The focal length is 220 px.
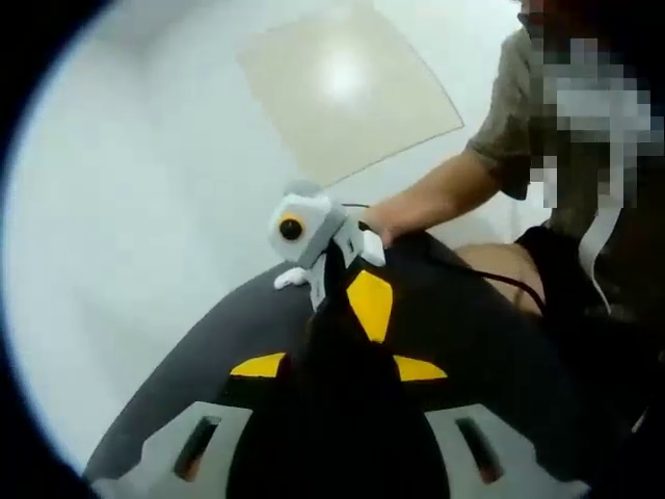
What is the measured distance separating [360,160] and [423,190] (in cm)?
44.9

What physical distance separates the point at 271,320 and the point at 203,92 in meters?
0.878

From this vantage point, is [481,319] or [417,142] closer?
[481,319]

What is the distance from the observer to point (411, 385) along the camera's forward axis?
0.244 ft

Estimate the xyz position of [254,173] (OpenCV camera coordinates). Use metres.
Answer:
(-0.285, -0.277, 0.662)

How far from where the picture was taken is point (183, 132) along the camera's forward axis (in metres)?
0.593

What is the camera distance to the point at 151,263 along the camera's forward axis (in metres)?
0.497

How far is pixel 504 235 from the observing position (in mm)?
707

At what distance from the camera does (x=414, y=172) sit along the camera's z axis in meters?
0.664

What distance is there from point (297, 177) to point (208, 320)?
51.7cm

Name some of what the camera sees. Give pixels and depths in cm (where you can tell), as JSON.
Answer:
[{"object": "pale square panel", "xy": [348, 88], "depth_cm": 57.3}, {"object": "olive short sleeve", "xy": [508, 115]}, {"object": "dark grey rounded mass", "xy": [208, 353], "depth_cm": 28.6}]

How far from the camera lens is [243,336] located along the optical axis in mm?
286

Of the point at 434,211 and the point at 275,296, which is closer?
the point at 434,211

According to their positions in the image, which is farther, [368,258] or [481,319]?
[368,258]

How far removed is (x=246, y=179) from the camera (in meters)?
0.668

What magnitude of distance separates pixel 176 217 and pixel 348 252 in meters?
0.786

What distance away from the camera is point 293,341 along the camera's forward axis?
208mm

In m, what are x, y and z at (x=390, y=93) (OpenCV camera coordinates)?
(0.171, -0.545, 0.575)
